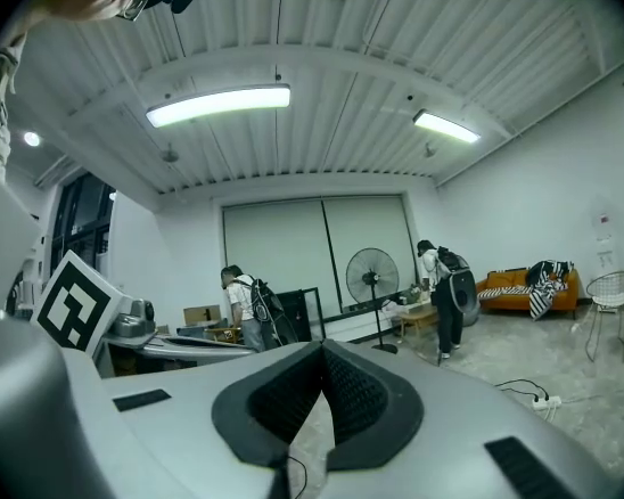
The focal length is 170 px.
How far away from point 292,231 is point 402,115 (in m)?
2.337

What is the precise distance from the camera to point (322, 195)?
9.843 feet

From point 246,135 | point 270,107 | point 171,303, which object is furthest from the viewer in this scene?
point 171,303

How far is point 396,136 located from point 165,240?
3.951 meters

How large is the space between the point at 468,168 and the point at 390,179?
5.411 feet

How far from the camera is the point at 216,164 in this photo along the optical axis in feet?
7.164

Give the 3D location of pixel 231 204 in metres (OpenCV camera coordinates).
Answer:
(-1.361, -0.767, 2.765)

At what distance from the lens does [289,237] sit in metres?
2.889

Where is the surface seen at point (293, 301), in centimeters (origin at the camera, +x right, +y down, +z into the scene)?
(-25.0, 67.9, 219.9)

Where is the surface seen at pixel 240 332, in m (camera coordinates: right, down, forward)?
(-0.767, 0.871, 1.663)

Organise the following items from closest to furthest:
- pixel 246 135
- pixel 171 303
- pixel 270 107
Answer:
pixel 270 107 < pixel 246 135 < pixel 171 303

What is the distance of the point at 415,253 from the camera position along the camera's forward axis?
3138 mm

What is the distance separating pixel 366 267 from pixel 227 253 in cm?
217.2

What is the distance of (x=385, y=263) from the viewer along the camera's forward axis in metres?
2.208

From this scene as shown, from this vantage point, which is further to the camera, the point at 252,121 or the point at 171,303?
the point at 171,303

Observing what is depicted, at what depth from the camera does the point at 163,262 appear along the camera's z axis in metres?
2.381

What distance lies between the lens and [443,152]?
7.801ft

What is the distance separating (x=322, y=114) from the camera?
1.671m

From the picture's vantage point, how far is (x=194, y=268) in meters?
2.445

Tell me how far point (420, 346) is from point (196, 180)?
411.4 cm

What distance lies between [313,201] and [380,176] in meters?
1.421

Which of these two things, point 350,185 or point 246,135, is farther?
point 350,185

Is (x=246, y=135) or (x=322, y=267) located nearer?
(x=246, y=135)
